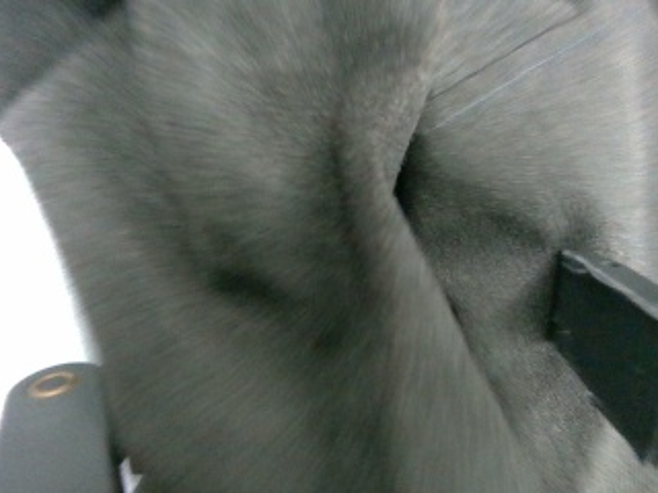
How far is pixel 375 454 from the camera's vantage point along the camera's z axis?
8.9 cm

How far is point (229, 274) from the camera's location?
3.95 inches

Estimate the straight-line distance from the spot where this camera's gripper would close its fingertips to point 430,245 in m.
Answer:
0.013

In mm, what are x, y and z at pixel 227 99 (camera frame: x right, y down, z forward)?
(-22, -33, 101)

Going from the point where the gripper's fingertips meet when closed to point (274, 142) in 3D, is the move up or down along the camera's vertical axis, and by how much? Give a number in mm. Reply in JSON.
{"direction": "up", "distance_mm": 32}

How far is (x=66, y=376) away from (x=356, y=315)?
5.4 cm

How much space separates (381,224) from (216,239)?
0.036 meters

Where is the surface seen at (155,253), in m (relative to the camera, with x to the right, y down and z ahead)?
(-0.036, 0.002, 0.097)

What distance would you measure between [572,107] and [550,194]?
26mm

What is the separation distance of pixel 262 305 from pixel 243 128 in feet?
0.131

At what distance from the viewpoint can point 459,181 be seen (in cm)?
11.9

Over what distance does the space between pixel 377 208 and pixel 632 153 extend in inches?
3.20

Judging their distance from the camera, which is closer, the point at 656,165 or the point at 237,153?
the point at 237,153

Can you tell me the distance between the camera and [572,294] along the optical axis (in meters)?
0.105

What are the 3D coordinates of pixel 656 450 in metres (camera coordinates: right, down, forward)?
(0.058, 0.036, 0.074)

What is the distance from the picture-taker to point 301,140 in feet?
0.347

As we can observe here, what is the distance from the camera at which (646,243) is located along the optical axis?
136 mm

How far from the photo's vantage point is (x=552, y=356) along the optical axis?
116 millimetres

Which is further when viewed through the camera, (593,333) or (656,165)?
(656,165)

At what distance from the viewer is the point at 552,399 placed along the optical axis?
112mm

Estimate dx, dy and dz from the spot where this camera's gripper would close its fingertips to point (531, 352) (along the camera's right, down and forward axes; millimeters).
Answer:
(36, 21, 3)

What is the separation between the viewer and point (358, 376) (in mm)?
93

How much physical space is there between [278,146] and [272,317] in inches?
1.54

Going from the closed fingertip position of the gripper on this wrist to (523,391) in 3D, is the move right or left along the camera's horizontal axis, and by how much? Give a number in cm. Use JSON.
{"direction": "right", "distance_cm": 3.2}
